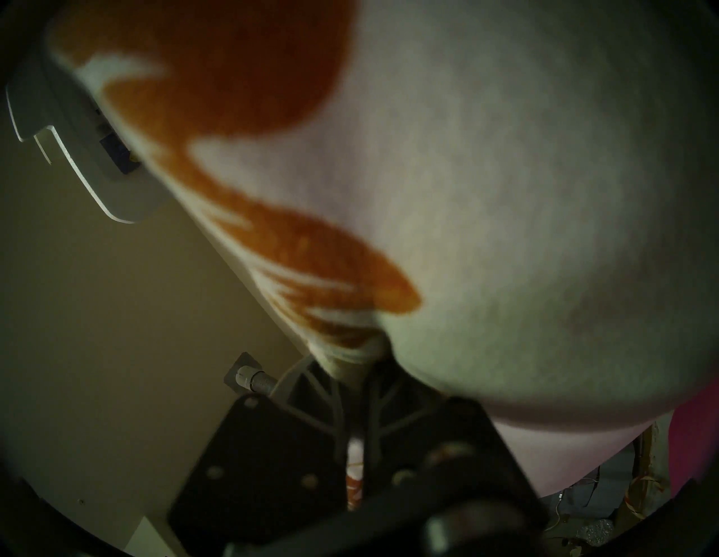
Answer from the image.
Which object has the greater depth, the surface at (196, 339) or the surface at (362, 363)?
the surface at (196, 339)
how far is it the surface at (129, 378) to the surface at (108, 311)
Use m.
0.41 meters
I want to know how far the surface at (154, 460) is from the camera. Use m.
1.47 meters
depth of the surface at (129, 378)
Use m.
1.38 meters
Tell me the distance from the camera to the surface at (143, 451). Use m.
1.41 meters
